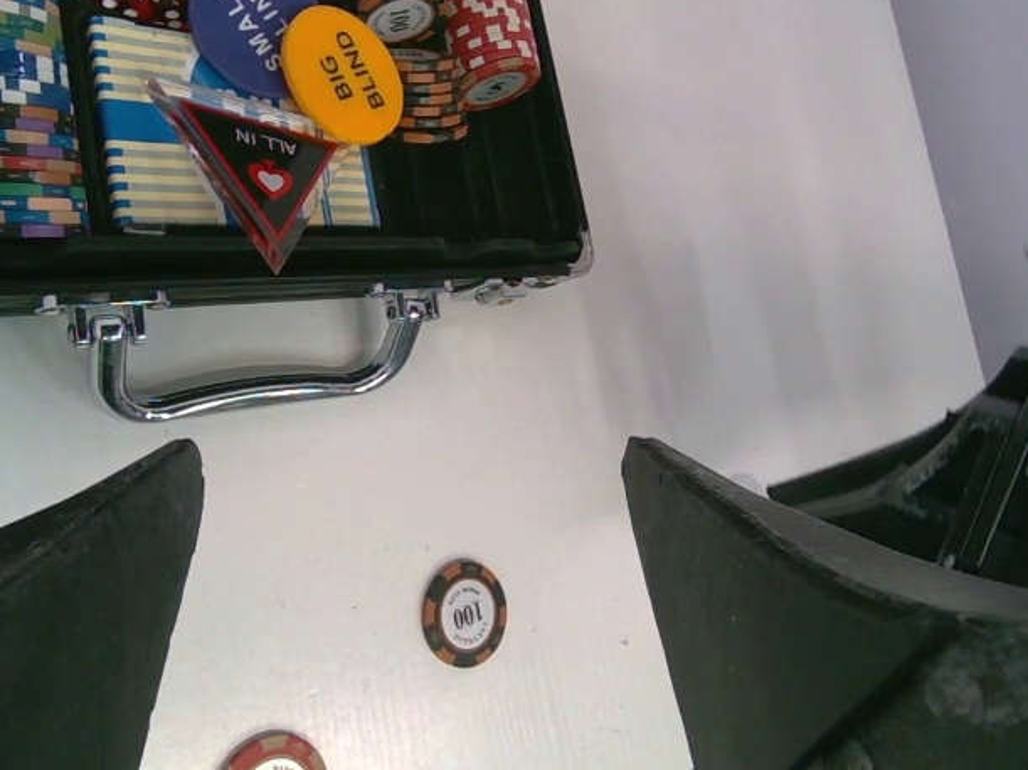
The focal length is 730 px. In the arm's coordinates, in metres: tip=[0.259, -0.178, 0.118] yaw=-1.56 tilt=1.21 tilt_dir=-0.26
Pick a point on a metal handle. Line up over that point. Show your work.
Metal handle: at (106, 328)
Spot straight below the gripper: (221, 491)
Offset right in the image ~ -0.047 m
Offset up in the image ~ 0.041 m
Image right, in the arm's axes = (cos(yaw), sin(yaw)) = (cos(-1.56), sin(-1.56)) = (0.011, -1.000)
Image up, in the arm's axes = (-sin(yaw), cos(yaw)) = (1.000, 0.011)
Move = offset right * image right + offset up * image up = -0.047 * (0.011, -1.000) + 0.041 * (1.000, 0.011) = (0.040, 0.047) m
Goal = tip + move = (0.259, -0.178) + (0.040, 0.047) = (0.299, -0.131) m
Length of the move = sqrt(0.040**2 + 0.047**2) = 0.062 m
Lined up to begin with (within 0.02 m)? 0.062 >= 0.02, so no
